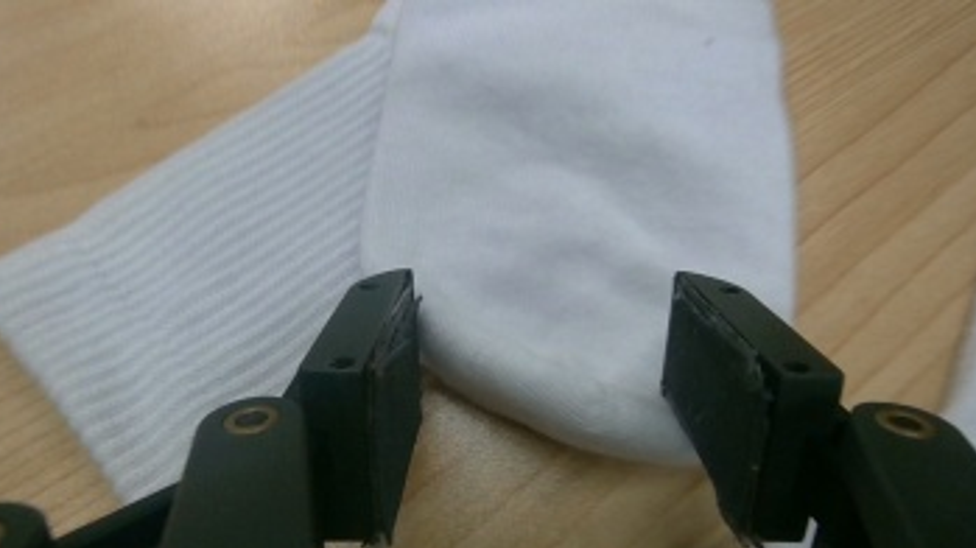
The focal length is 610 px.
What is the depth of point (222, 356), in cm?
11.1
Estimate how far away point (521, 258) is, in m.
0.11
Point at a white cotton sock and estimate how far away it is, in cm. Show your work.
Location: (583, 169)
Edge pixels: (364, 232), (792, 232)
Size in the image = 792 - 364 = 428 px
Actual size ≈ 7.9 cm
Distance from the camera = focal length × actual size / size in the image = 610 × 7.9 / 428 = 11.3 cm
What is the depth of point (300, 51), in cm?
14.3
